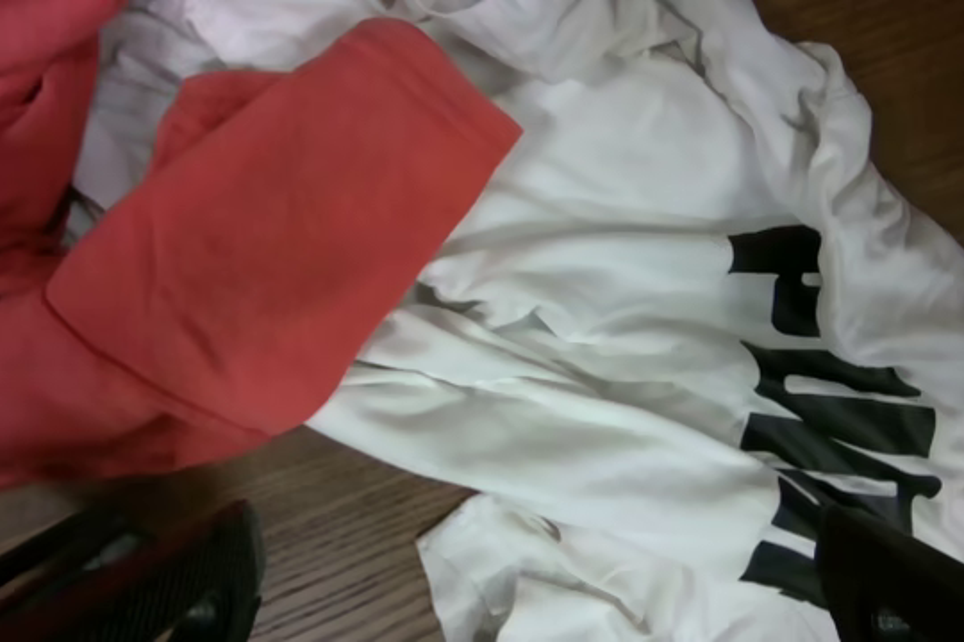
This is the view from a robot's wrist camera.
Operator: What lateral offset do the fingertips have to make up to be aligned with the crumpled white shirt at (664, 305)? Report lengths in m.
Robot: Right by 0.043 metres.
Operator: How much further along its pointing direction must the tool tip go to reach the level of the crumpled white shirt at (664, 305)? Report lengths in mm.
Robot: Roughly 133 millimetres.
